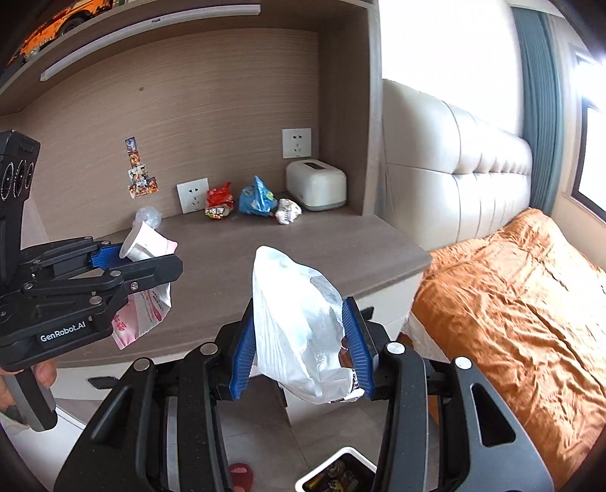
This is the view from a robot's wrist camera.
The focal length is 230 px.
**Question:** How far is pixel (241, 183) from pixel (477, 229)? Answer in cm. Return JSON.
**Answer:** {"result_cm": 96.1}

**Question:** checking depth order, pixel (286, 104) or pixel (477, 229) nearer the camera? Return JSON.
**Answer:** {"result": "pixel (286, 104)"}

**Question:** How far away from the viewer does pixel (305, 155) sit? Answer in cm. Return JSON.
**Answer:** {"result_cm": 62.4}

